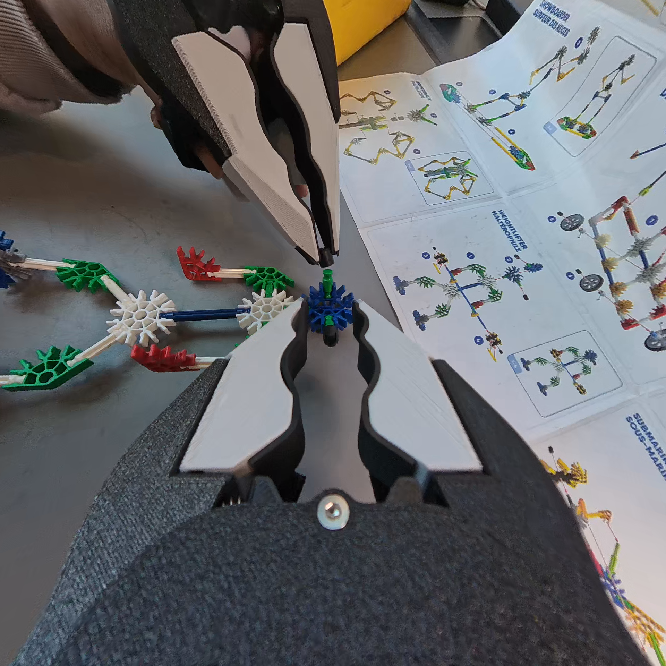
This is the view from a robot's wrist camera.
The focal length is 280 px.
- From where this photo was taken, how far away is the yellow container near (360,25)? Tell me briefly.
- It's 0.295 metres away.
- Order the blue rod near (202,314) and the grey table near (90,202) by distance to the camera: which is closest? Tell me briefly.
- the blue rod
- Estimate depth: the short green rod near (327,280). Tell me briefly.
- 0.165 metres or so.
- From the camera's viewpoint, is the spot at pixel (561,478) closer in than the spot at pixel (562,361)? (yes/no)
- yes
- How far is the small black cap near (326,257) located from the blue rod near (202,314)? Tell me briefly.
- 0.084 metres or so.
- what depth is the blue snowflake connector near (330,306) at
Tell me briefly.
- Somewhere near 0.172 metres.
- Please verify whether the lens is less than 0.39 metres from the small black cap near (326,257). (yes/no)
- yes
